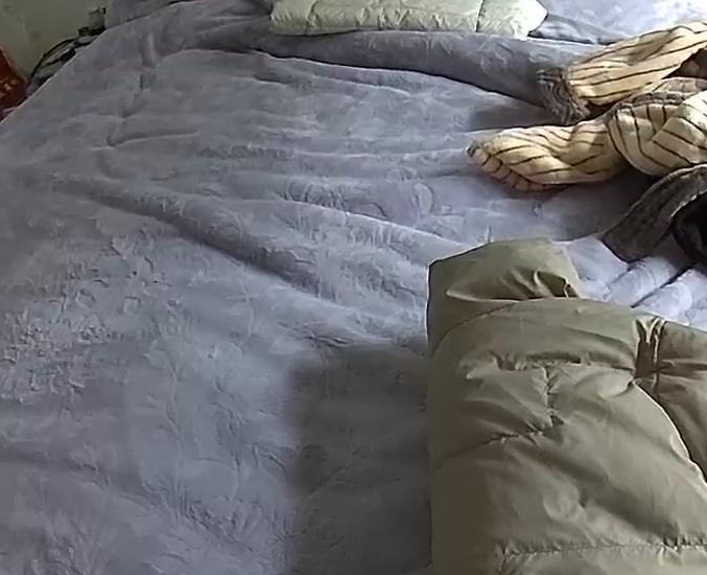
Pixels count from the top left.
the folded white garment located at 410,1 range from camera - 106.9 cm
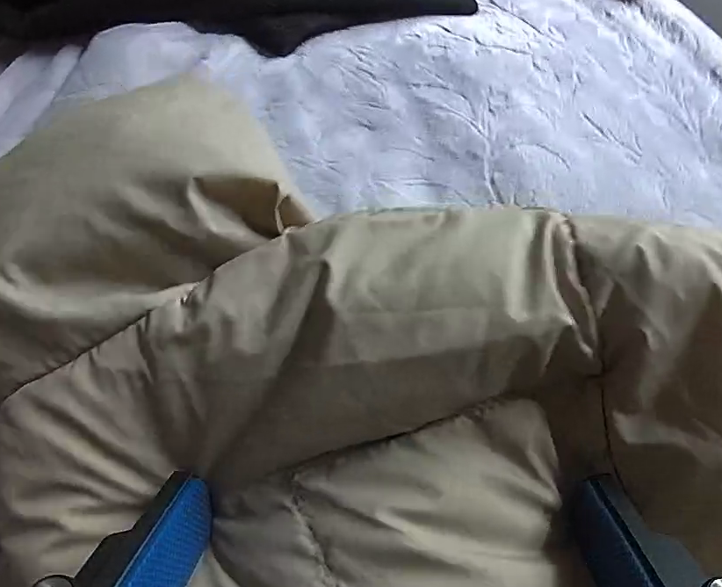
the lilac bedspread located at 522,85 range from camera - 28.8 cm
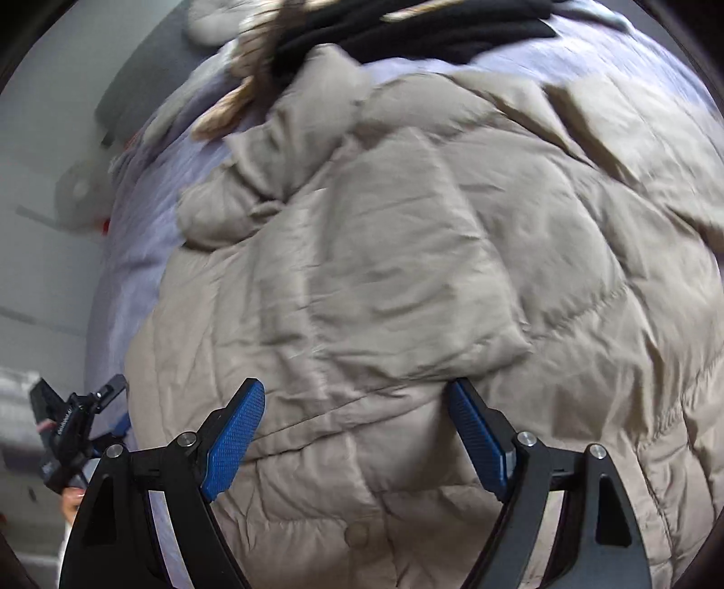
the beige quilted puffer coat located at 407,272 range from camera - 11.7 cm
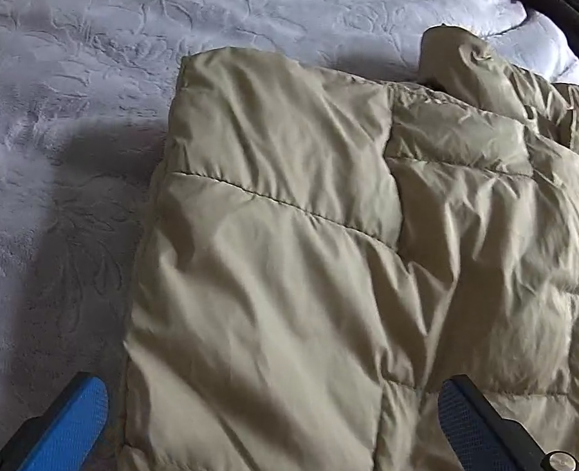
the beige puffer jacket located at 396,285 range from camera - 15.9 cm
